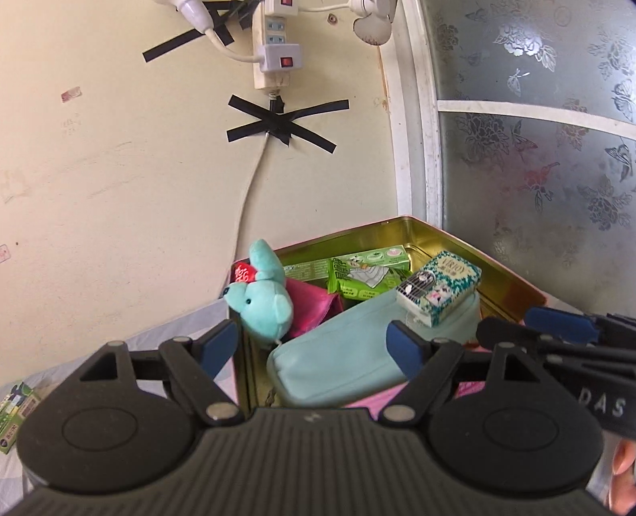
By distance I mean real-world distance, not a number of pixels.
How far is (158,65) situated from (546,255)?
0.687m

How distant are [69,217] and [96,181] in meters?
0.066

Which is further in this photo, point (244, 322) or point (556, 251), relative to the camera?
point (556, 251)

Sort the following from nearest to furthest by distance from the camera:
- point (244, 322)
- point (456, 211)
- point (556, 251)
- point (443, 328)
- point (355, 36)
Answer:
point (443, 328) < point (244, 322) < point (556, 251) < point (355, 36) < point (456, 211)

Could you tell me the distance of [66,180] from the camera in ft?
0.960

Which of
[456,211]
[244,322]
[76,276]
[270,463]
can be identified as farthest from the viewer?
[456,211]

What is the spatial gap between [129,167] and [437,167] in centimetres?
54.7

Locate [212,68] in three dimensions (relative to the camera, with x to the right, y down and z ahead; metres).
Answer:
(-0.152, -0.277, 0.353)

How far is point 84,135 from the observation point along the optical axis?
0.948 ft

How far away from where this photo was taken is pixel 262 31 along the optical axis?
331 mm

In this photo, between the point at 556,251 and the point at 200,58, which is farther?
the point at 556,251

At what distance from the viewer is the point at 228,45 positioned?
0.353 m

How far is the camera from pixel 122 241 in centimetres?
36.8

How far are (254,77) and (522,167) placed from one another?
45.5 cm

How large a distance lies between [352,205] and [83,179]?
1.534ft

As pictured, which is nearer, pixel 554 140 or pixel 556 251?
pixel 554 140

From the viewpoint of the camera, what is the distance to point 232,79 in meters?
0.376

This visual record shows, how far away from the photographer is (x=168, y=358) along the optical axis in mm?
81

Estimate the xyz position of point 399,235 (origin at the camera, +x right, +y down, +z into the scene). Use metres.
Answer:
(0.137, -0.037, 0.488)

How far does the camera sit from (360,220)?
0.592 metres

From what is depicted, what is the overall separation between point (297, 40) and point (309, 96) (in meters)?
0.105

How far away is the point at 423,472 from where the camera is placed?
4.2 cm

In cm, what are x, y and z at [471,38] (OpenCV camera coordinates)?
(26.8, -37.8, 36.2)
